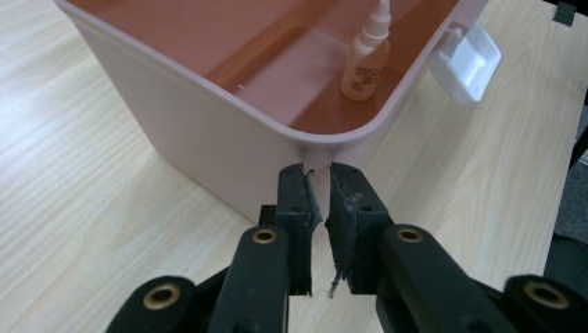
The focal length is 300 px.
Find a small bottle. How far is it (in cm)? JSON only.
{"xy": [370, 46], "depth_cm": 22.5}
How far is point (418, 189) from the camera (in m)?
0.224
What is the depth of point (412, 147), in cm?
24.5
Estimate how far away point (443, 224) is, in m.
0.210
